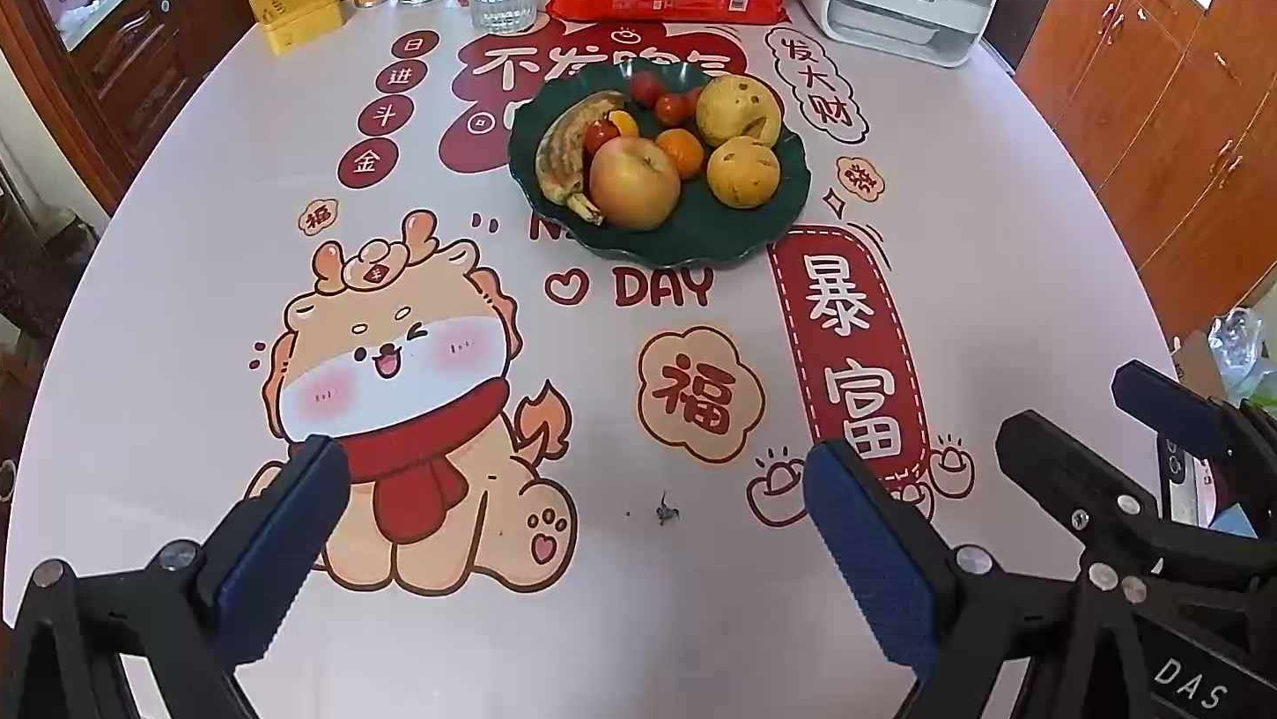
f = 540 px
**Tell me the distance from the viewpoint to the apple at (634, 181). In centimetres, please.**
34.4 centimetres

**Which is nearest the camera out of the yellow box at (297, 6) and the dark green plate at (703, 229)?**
the dark green plate

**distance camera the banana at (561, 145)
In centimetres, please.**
38.6 centimetres

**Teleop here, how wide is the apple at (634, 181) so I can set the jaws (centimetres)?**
6.2 centimetres

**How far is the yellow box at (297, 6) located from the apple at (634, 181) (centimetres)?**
51.6 centimetres

